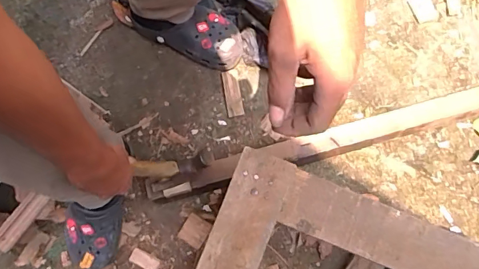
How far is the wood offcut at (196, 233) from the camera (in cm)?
83.4
